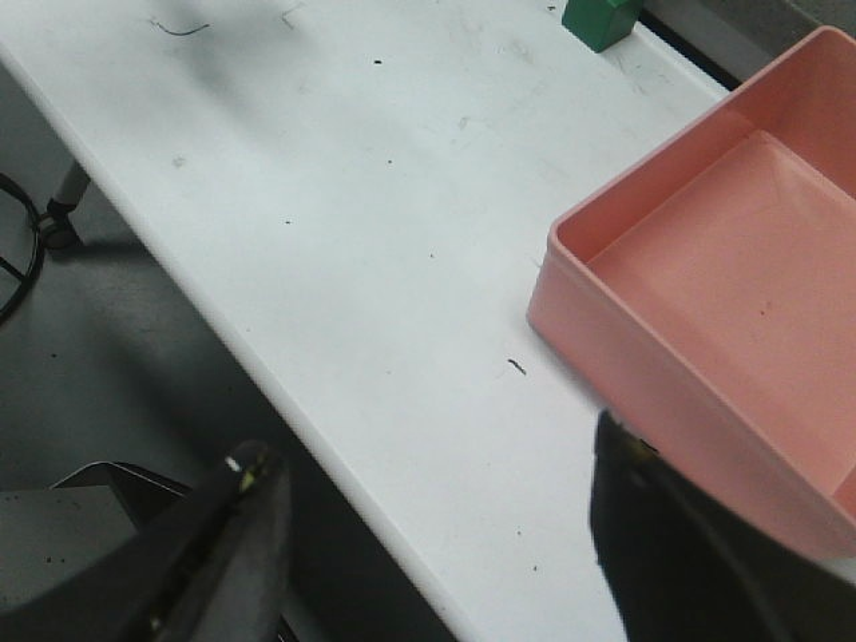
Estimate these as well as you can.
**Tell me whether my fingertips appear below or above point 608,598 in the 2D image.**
Above.

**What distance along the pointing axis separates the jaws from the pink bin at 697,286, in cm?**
36.0 cm.

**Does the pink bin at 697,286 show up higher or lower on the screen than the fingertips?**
Higher.

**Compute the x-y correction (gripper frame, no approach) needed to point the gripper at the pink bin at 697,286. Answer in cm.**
Right 19.3 cm and down 8.6 cm.

